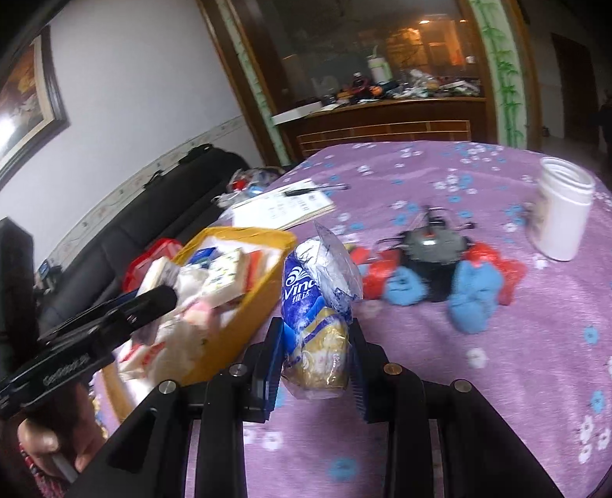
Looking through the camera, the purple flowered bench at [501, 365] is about 13 cm away.
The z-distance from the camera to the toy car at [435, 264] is 18 cm.
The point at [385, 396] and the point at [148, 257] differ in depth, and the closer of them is the point at [385, 396].
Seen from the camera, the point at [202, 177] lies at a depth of 127 cm.
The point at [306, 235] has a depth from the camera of 38 cm.
